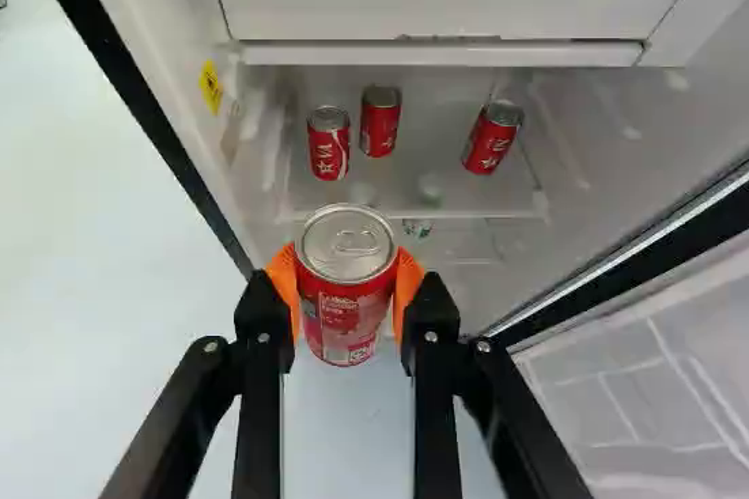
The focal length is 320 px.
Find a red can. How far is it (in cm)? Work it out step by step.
Location: (498, 123)
Endpoints: (473, 173), (508, 102)
Apparent size = sqrt((508 - 473)^2 + (173 - 102)^2) = 79 px
True size: about 10.7 cm
Depth = focal length * true size / apparent size = 320 * 10.7 / 79 = 43.3 cm
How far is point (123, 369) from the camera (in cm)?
69.1
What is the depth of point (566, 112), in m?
0.426
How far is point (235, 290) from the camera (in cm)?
79.5
